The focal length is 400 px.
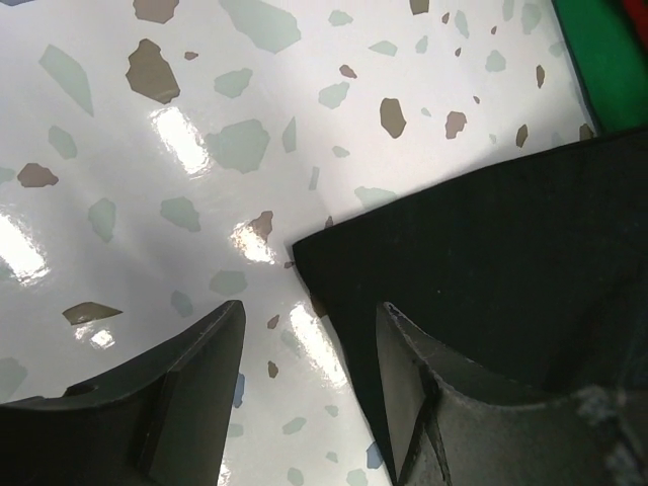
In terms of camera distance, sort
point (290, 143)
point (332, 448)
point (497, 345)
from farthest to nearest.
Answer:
1. point (497, 345)
2. point (332, 448)
3. point (290, 143)

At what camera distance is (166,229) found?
0.15m

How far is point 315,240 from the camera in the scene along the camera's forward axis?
0.18 metres

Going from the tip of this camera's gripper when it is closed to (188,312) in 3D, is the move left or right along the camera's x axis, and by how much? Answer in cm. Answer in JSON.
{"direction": "left", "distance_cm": 4.9}

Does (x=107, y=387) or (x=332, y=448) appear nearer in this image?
(x=107, y=387)

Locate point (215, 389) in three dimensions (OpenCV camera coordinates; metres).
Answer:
(-0.032, 0.039, 0.108)

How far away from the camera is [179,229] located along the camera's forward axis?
0.15 meters

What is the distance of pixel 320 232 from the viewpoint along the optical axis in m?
0.18

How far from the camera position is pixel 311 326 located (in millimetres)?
182

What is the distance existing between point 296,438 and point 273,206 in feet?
0.36

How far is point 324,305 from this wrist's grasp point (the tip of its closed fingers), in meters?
0.04

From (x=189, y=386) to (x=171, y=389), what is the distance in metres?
0.01

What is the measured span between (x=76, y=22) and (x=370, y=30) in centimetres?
11.9

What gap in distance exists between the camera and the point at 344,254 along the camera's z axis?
0.19 metres

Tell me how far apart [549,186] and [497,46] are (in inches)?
3.35

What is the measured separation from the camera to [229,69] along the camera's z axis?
15.8cm

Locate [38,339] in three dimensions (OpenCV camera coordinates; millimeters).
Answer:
(-104, 33, 139)

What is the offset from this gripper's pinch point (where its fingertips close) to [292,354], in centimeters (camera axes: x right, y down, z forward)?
(-0.9, 2.5, 3.1)

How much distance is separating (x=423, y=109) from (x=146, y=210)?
0.14m

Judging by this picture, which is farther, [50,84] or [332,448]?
[332,448]

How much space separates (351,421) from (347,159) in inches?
5.04

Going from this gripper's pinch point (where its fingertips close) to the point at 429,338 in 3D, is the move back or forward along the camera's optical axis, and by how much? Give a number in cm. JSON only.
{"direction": "back", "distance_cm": 4.1}

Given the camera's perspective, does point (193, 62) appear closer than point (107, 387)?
No

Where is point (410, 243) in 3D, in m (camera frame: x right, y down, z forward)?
(0.040, -0.001, 0.199)

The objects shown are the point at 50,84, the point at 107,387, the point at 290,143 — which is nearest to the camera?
the point at 107,387

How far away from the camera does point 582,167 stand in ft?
0.78

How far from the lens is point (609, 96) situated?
236 mm
